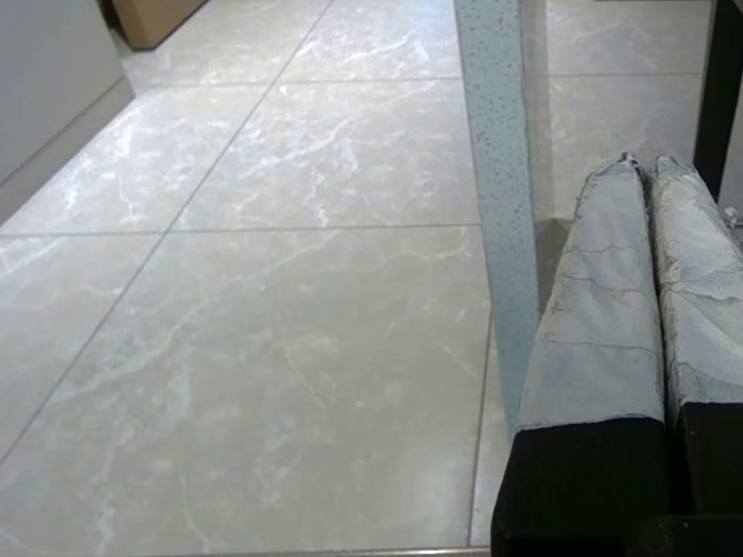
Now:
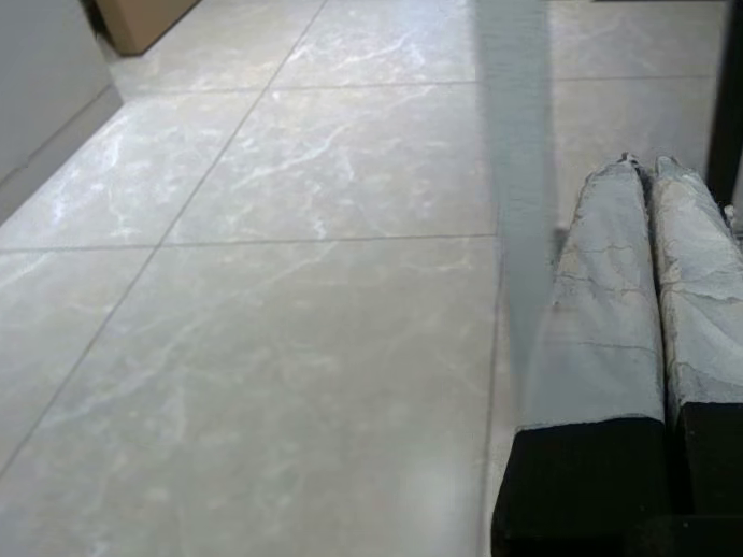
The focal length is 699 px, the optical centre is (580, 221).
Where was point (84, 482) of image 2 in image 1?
[92, 453]
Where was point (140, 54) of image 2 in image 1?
[152, 49]
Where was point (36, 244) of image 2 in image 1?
[49, 229]
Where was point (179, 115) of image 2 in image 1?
[188, 107]
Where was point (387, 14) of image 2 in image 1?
[393, 11]
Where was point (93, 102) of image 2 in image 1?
[105, 94]
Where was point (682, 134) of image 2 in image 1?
[679, 129]
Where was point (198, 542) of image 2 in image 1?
[200, 510]
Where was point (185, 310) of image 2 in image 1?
[191, 293]
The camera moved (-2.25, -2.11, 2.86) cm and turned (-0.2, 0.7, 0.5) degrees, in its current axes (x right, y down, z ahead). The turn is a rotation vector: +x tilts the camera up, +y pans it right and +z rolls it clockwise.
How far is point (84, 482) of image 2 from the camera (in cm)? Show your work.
Match in image 1: (92, 453)
Lens distortion: small
Corrected for the turn = (92, 453) rotated by (0.2, -0.7, -0.5) degrees = (82, 457)
Parallax in y = 457 − 482 = -25 px
Pixels from centre = 457 − 221 = 236 px
Depth = (focal length × move down − pixels from centre × move ahead) / parallax = (699 × (-2.11) − 236 × 2.86) / (-25) = (-1474.89 − 674.96) / (-25) = -2149.85 / (-25) = 86.0 cm
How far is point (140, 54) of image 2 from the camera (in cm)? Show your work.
Match in image 1: (152, 49)
Lens distortion: small
Corrected for the turn = (152, 49) rotated by (0.2, -0.7, -0.5) degrees = (138, 49)
Parallax in y = 49 − 54 = -5 px, too small to triangulate
Depth ≈ 183.6 cm
